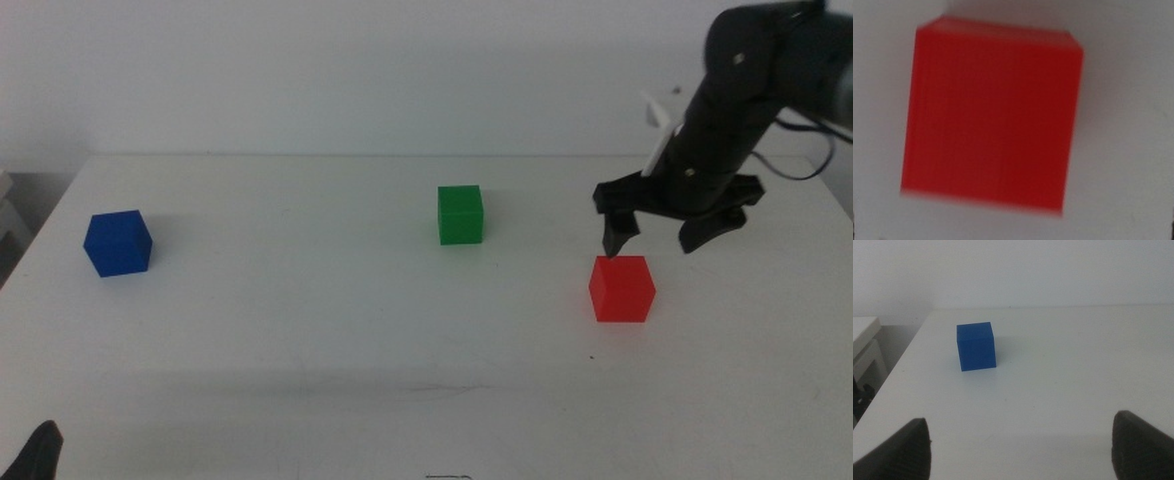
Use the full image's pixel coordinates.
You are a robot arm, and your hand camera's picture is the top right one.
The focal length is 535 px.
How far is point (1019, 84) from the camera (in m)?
0.161
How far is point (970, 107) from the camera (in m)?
0.163
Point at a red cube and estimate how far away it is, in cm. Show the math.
Pixel: (993, 115)
Endpoints: (908, 102), (1074, 125)
Size in the image = √((1074 - 908)² + (125 - 102)²) = 168 px
True size ≈ 5.1 cm
Depth = focal length × true size / size in the image = 535 × 5.1 / 168 = 16.2 cm
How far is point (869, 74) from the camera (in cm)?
21.0
